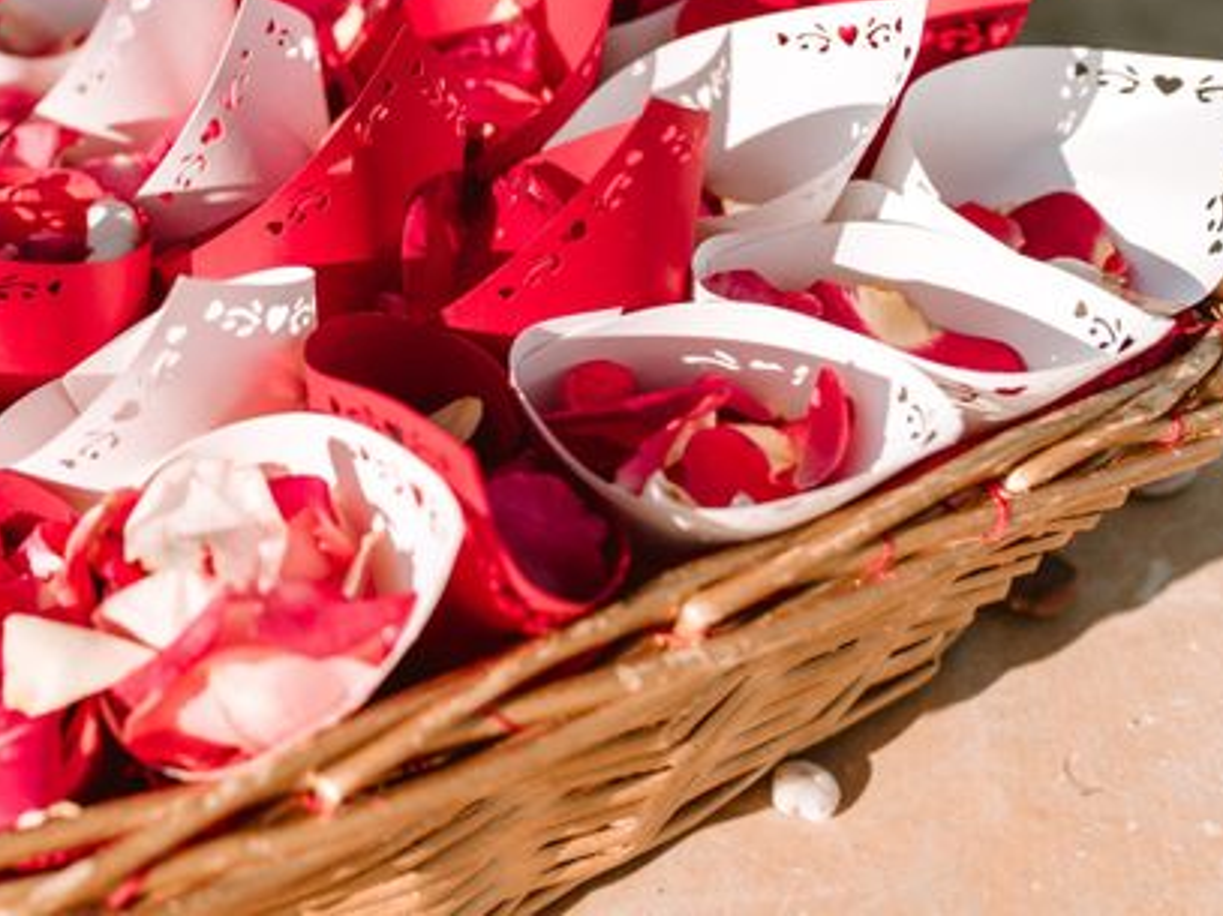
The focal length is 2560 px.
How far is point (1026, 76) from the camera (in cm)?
46.5
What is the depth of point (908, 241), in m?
0.440
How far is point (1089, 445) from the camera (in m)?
0.422
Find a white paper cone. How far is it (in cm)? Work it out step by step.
Location: (960, 301)
Edge pixels: (707, 241), (1134, 355)
Span in the image = sqrt((1134 - 707)**2 + (355 - 241)**2) = 442 px
Actual span ~ 7.5 cm
Distance = focal length * actual span / span in the image = 2560 * 7.5 / 442 = 43.4 cm
